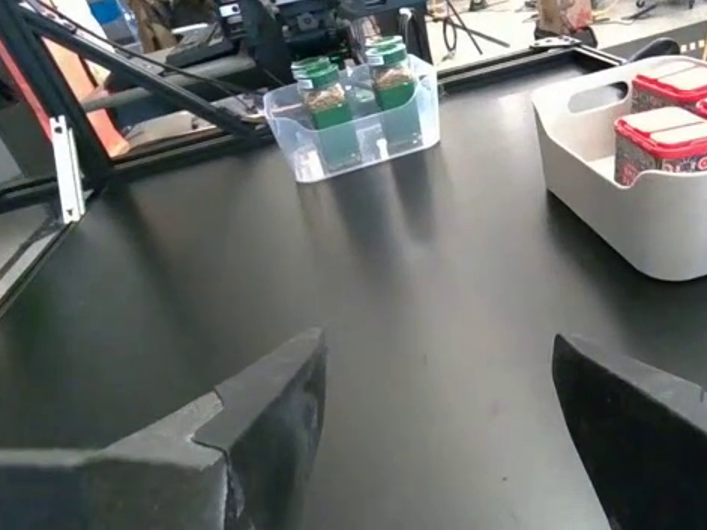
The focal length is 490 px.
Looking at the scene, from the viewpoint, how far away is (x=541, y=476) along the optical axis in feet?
0.718

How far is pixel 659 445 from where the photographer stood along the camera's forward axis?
0.067m

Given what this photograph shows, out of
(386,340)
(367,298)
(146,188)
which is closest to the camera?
(386,340)

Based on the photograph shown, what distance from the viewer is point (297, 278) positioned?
41.6cm

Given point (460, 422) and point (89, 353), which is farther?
point (89, 353)

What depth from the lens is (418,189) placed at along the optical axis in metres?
0.501

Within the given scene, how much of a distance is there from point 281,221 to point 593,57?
19.88 inches

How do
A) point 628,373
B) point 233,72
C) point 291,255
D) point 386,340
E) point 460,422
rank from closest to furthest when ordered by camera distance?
point 628,373
point 460,422
point 386,340
point 291,255
point 233,72

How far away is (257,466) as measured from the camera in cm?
7.0

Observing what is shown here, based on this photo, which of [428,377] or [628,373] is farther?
[428,377]

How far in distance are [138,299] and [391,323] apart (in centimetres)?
24.6

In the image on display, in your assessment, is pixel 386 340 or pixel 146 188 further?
pixel 146 188

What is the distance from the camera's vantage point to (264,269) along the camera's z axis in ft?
1.449

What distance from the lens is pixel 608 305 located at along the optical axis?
0.297 m

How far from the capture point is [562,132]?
42.2 cm

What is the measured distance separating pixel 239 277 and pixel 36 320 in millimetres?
192

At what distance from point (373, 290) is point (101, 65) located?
0.558 metres

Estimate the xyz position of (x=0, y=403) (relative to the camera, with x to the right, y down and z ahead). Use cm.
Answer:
(-25.5, 10.0, 37.3)

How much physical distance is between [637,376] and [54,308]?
0.515 m

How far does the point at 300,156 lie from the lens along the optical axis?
55.8 cm

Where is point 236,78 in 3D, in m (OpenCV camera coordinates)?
(-0.246, -0.394, 1.057)

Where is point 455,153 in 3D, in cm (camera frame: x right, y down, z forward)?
(11.9, -12.8, 55.7)

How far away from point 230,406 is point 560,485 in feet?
0.650
